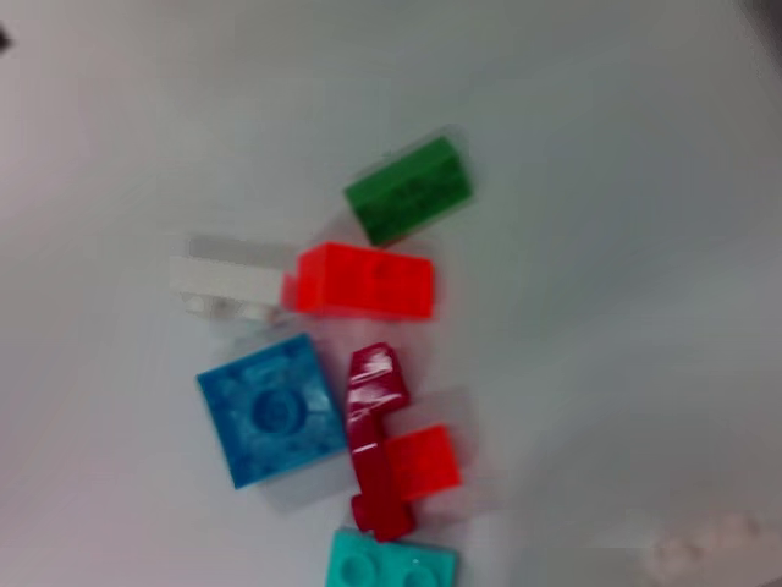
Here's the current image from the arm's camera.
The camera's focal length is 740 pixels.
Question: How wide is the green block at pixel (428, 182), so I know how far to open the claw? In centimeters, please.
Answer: ~1.9 cm.

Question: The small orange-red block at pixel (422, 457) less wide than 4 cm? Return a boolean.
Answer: True

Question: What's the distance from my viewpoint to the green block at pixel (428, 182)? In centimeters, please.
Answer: ~20.0 cm.

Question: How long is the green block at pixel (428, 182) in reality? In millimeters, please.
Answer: ~31 mm.

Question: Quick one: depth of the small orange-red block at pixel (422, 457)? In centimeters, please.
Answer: ~18.9 cm.

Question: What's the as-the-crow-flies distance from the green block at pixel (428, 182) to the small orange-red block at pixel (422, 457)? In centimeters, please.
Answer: ~7.3 cm.

